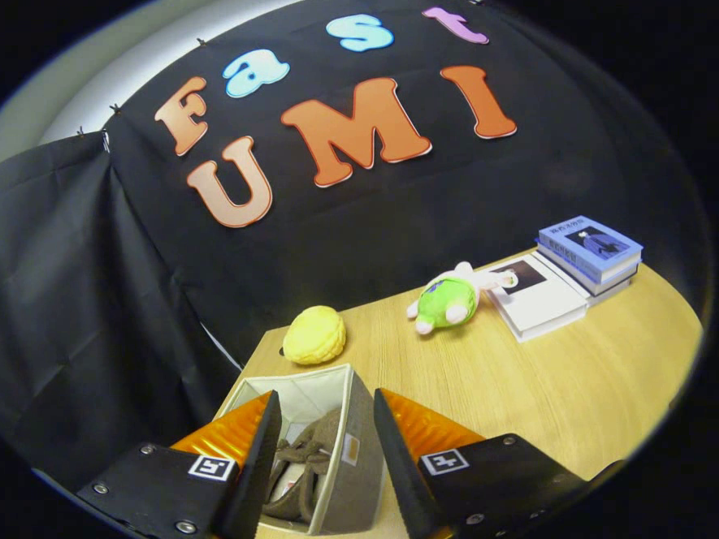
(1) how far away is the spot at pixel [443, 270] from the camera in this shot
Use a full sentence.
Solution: The camera is separated from the spot at pixel [443, 270] by 0.80 m.
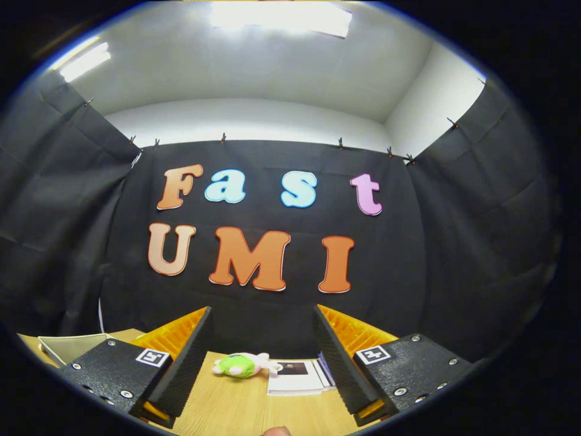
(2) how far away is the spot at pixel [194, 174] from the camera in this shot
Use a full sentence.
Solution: The camera is separated from the spot at pixel [194, 174] by 1.06 m.
